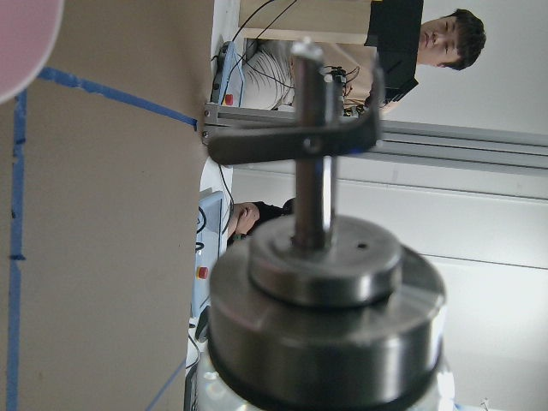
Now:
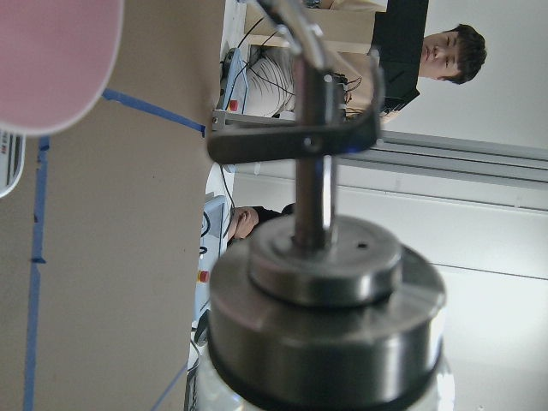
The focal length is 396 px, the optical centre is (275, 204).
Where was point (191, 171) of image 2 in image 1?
[183, 166]
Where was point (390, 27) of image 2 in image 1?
[386, 17]
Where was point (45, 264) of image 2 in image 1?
[26, 261]
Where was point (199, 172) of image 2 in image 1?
[192, 167]
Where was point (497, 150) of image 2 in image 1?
[494, 138]
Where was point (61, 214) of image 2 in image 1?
[41, 210]
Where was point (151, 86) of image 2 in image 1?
[136, 78]
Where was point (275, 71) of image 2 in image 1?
[272, 64]
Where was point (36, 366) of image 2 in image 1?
[20, 366]
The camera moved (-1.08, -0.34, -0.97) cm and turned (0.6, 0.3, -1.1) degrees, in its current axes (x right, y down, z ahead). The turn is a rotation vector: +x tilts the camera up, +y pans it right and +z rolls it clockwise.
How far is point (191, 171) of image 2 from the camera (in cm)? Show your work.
In image 1: (183, 166)
Lens distortion: small
With the camera's turn undone = (183, 166) rotated by (-0.6, -0.3, 1.1) degrees = (182, 168)
Parallax in x = 182 - 191 = -9 px, too small to triangulate
Estimated depth: about 57.9 cm
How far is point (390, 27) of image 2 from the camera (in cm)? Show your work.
In image 1: (386, 17)
Lens distortion: small
With the camera's turn undone = (386, 17) rotated by (-0.6, -0.3, 1.1) degrees = (387, 24)
Parallax in x = 387 - 390 = -3 px, too small to triangulate
Estimated depth: about 119.3 cm
